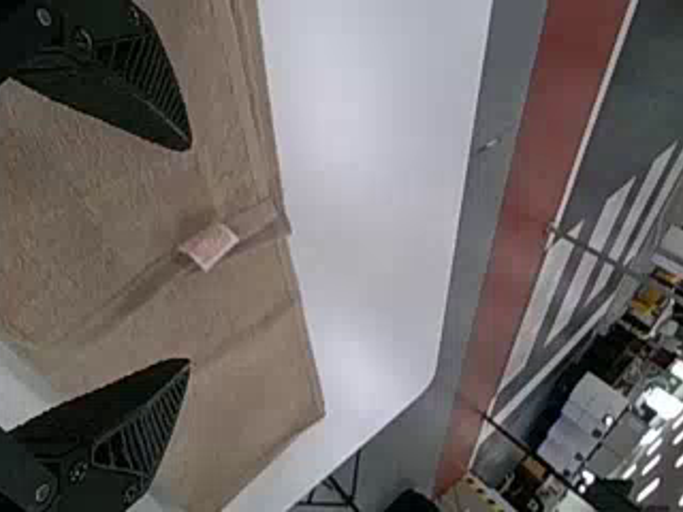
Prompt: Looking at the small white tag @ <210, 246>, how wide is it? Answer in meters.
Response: About 0.030 m.

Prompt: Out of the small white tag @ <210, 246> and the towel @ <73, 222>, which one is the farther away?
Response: It would be the small white tag.

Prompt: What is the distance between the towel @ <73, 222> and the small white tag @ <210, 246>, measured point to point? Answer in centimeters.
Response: I get 7.7 cm.

